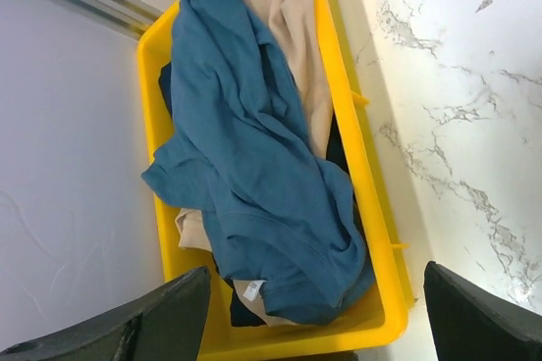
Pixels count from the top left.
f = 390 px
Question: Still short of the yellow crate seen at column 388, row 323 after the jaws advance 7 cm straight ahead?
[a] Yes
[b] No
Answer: [b]

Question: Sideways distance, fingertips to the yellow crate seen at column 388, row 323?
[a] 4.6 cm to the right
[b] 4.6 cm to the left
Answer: [a]

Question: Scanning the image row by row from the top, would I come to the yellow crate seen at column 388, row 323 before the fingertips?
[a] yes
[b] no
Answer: [b]

